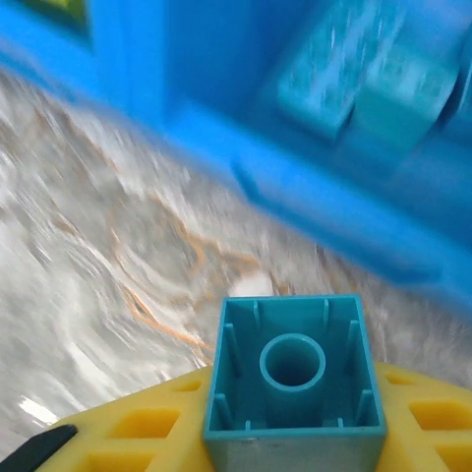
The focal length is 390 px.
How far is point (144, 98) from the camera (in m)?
0.122
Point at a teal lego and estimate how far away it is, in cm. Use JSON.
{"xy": [293, 369], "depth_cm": 8.9}
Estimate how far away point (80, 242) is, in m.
0.175
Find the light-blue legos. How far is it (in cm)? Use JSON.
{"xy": [396, 79], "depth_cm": 14.7}
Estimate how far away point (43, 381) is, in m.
0.164
